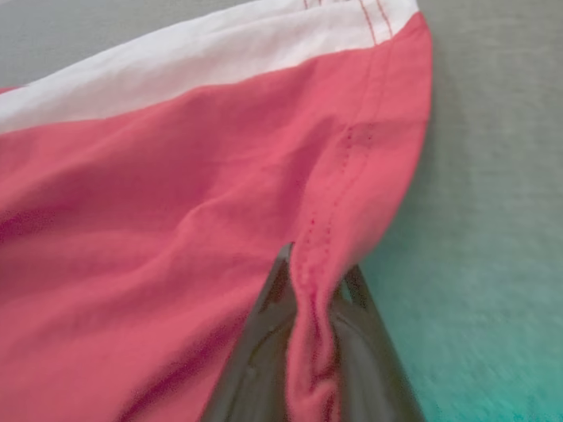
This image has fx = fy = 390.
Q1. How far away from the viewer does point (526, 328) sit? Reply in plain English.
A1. In this image, the depth of point (526, 328) is roughly 0.08 metres.

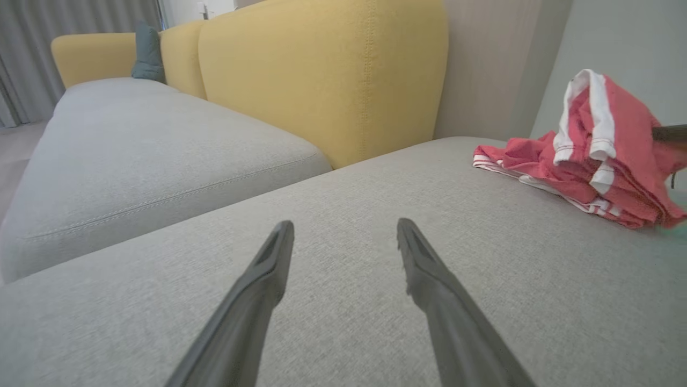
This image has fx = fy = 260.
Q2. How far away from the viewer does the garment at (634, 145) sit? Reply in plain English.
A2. In this image, the depth of the garment at (634, 145) is roughly 0.24 metres.

